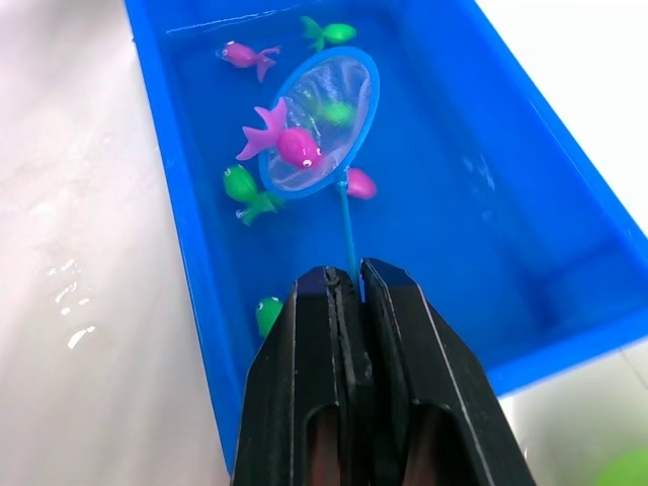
### What is the depth value of pixel (x=435, y=149)?
24.3 cm

### How far apart are pixel (x=503, y=44) and pixel (x=321, y=174) in real space, point to point?
12.3 cm

### please estimate depth for pixel (x=386, y=36)
28.0 cm

### Of pixel (x=438, y=331) and pixel (x=503, y=44), which sits deeper in the scene?
pixel (x=503, y=44)

### checking depth order, pixel (x=53, y=181) or pixel (x=321, y=174) nearer the camera?
pixel (x=321, y=174)

### what depth is pixel (x=265, y=307) at
20.3 cm

### What's the spatial distance between pixel (x=435, y=149) and pixel (x=386, y=36)?
9.9 cm

